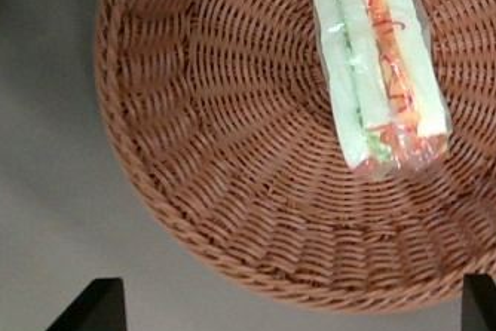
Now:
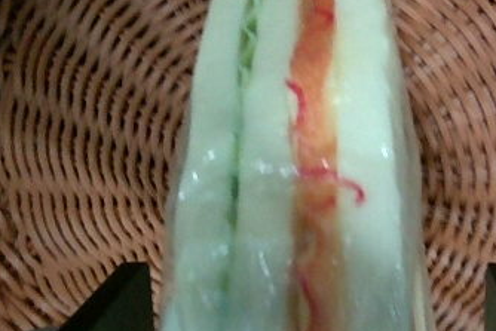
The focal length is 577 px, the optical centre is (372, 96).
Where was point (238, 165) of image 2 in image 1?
[345, 27]
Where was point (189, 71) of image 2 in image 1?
[293, 14]
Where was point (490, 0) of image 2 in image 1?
out of view
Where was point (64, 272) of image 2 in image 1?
[232, 141]
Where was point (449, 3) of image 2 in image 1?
out of view
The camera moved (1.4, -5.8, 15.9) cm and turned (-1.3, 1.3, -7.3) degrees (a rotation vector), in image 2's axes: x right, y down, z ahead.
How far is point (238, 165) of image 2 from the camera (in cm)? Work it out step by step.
Same point in image 1: (345, 27)
Lens distortion: small
Without the rotation = (345, 27) rotated by (1.3, -1.3, 7.3) degrees = (342, 10)
Disparity in y = 10 − 165 = -155 px
Pixels from centre = 10 − 96 = -86 px
Depth = (focal length × move down − pixels from centre × move ahead) ÷ disparity = (577 × (-5.8) − (-86) × 15.9) ÷ (-155) = (-3346.6 − (-1367.4)) ÷ (-155) = -1979.2 ÷ (-155) = 12.8 cm
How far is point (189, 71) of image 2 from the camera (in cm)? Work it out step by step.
Same point in image 1: (293, 14)
Lens distortion: small
Without the rotation = (293, 14) rotated by (1.3, -1.3, 7.3) degrees = (291, -10)
Disparity in x = 291 − 189 = 102 px
Pixels from centre = 291 − 372 = -81 px
Depth = (focal length × move right − pixels from centre × move ahead) ÷ disparity = (577 × 1.4 − (-81) × 15.9) ÷ 102 = (807.8 − (-1287.9)) ÷ 102 = 2095.7 ÷ 102 = 20.5 cm
